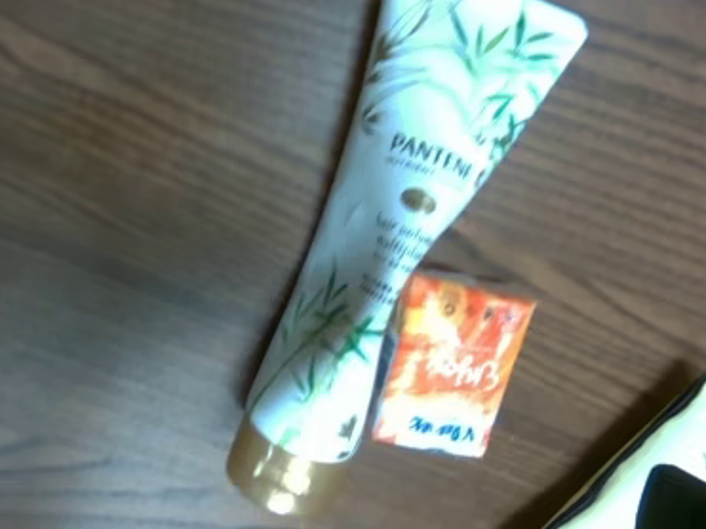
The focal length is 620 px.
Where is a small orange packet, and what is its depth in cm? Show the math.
Location: (459, 320)
Endpoints: (423, 450), (471, 286)
Span in the image = √((471 − 423)² + (450 − 286)²) = 171 px
True span ≈ 7.4 cm
Depth = focal length × true span / span in the image = 620 × 7.4 / 171 = 26.8 cm
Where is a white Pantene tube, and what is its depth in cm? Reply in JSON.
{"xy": [476, 44], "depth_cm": 21.4}
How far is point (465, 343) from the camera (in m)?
0.25
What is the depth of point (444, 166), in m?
0.21
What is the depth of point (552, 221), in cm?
26.8
